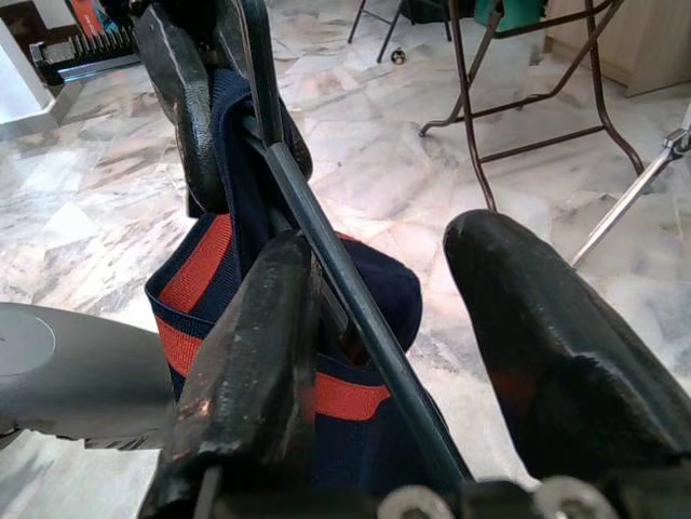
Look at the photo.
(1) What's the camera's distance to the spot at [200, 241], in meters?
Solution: 0.148
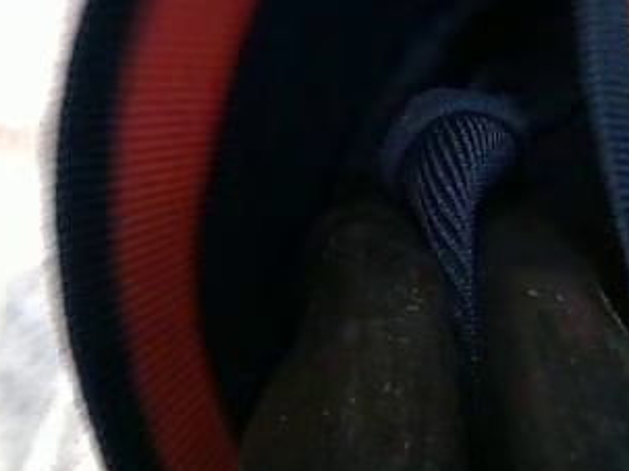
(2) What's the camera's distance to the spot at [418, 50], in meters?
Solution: 0.091
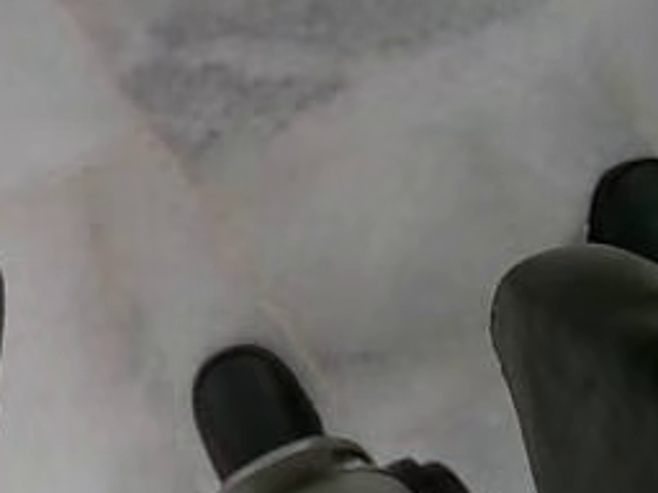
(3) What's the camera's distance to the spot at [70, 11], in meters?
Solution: 0.649
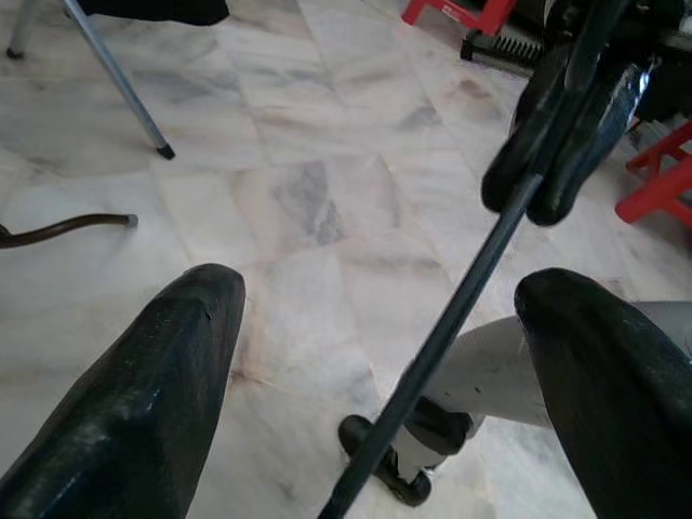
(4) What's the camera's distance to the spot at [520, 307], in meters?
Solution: 0.103
